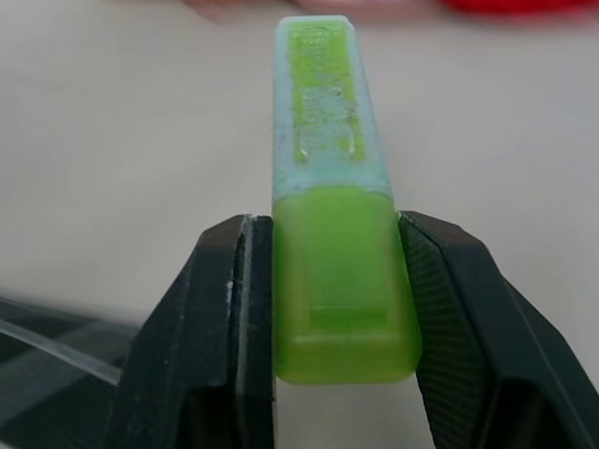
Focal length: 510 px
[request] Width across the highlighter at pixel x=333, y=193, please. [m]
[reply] Just about 0.022 m.
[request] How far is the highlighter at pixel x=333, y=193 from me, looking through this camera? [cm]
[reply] Roughly 9.3 cm.
